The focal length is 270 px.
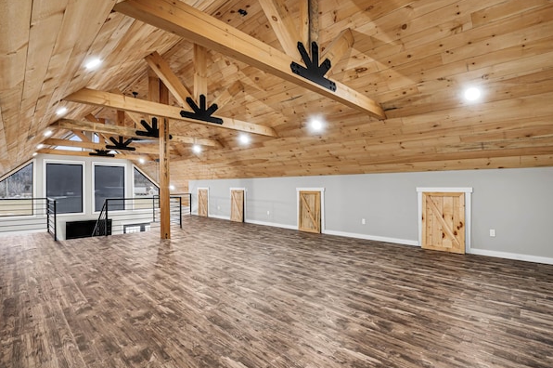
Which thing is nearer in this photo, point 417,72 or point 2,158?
point 417,72

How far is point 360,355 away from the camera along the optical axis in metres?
2.18

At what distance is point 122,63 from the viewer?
3730 mm

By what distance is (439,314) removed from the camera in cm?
286

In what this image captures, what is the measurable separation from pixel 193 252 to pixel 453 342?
15.0ft

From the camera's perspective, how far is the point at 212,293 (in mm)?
3466

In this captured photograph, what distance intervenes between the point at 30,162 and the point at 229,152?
7.81 meters

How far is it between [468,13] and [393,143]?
2611mm

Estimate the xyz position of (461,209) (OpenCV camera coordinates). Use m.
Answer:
(3.80, 0.53, 5.46)

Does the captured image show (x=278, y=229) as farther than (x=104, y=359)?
Yes

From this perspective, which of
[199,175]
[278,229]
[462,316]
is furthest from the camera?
[199,175]

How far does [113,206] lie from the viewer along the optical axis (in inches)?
488

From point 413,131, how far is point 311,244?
3.27 meters

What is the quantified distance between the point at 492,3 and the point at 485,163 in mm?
3143

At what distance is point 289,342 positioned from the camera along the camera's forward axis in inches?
93.7

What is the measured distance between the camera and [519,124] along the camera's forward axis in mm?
4001

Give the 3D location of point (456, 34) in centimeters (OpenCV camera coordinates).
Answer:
(216, -179, 321)

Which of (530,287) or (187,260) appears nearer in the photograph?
(530,287)

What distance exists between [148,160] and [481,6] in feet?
41.5

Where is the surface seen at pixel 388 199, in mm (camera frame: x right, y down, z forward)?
(2705, 373, 6470)

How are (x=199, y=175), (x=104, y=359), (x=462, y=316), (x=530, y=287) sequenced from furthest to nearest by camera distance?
(x=199, y=175), (x=530, y=287), (x=462, y=316), (x=104, y=359)

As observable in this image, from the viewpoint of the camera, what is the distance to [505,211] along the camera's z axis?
4.99 meters

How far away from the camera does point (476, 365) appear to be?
204cm
